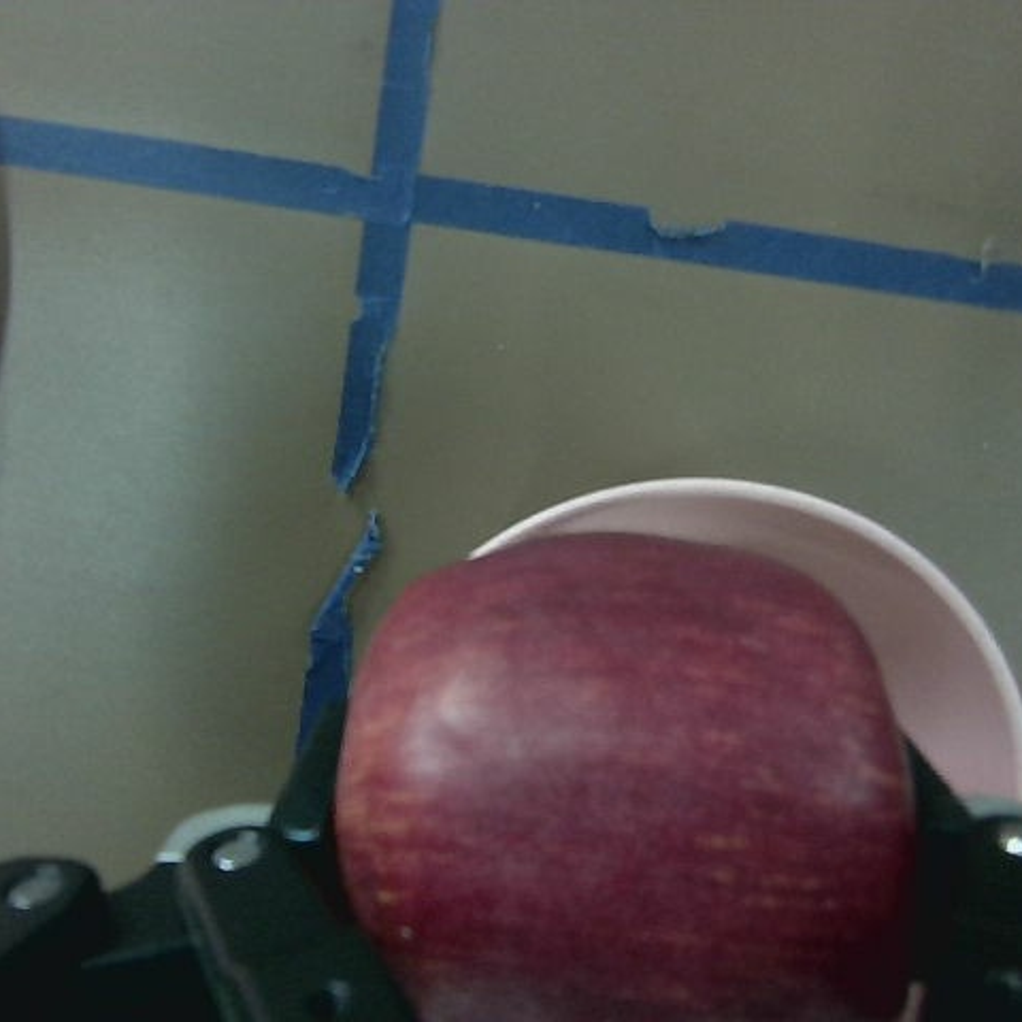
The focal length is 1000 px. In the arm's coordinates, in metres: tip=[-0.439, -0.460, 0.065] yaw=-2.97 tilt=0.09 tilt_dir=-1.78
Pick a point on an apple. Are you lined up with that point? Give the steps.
Apple: at (624, 769)
Going straight down, the gripper lands at: (595, 748)
Gap right in the image ≈ -0.001 m
Gap up in the image ≈ 0.014 m, ignoring height (the point only appears below the landing spot because of the viewpoint)
Image right, in the arm's axes = (cos(yaw), sin(yaw)) = (cos(-2.97), sin(-2.97)) = (-0.985, -0.171)
Image up, in the arm's axes = (-sin(yaw), cos(yaw)) = (0.171, -0.985)
Move = gap right * image right + gap up * image up = -0.001 * (-0.985, -0.171) + 0.014 * (0.171, -0.985) = (0.003, -0.014) m
Goal = tip + move = (-0.439, -0.460) + (0.003, -0.014) = (-0.436, -0.474) m
Length of the move = sqrt(0.003^2 + (-0.014)^2) = 0.014 m
Lined up (within 0.02 m)? 0.014 < 0.02, so yes
